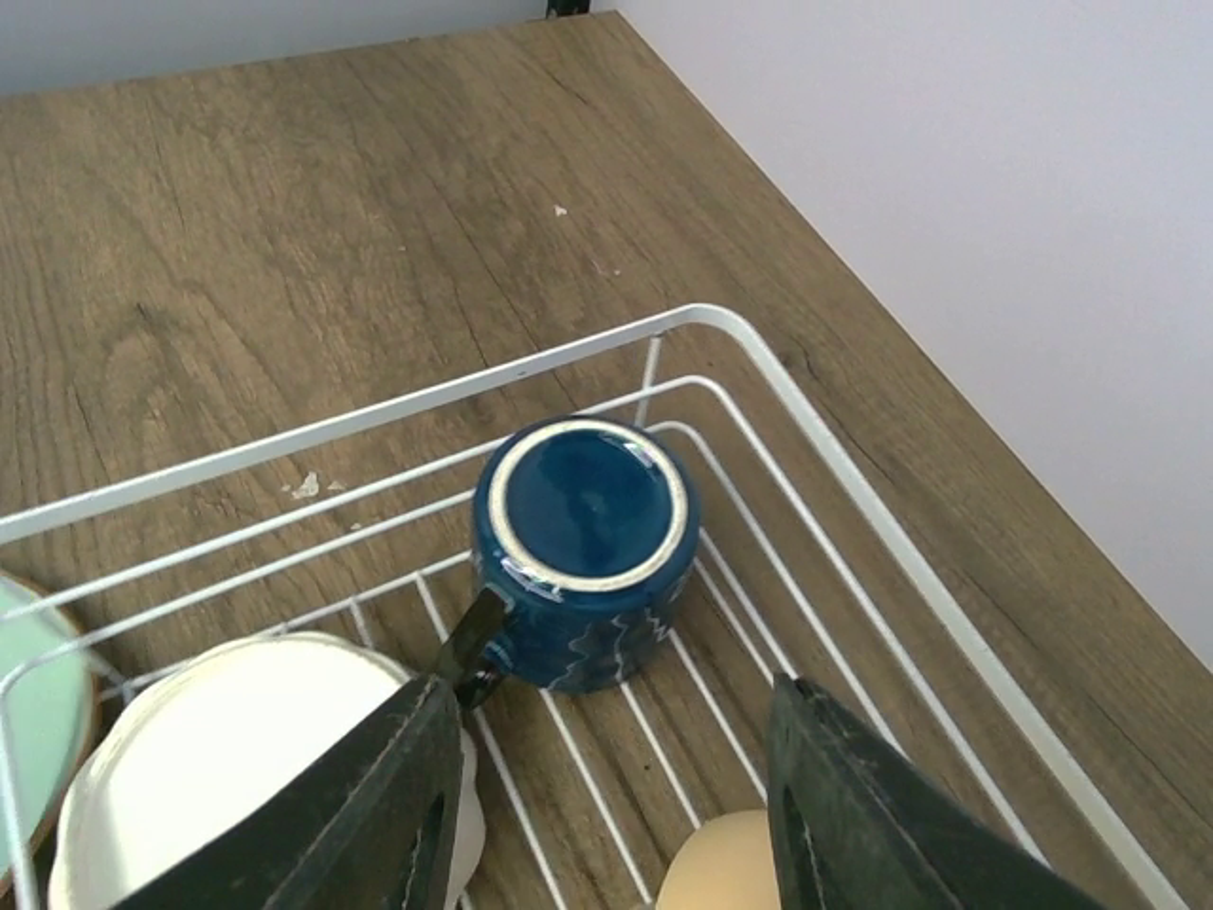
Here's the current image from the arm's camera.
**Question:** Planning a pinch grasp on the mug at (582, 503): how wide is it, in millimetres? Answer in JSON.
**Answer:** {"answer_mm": 74}

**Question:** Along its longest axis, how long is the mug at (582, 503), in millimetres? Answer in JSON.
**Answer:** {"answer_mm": 114}

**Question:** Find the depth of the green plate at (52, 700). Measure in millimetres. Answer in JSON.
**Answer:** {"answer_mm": 293}

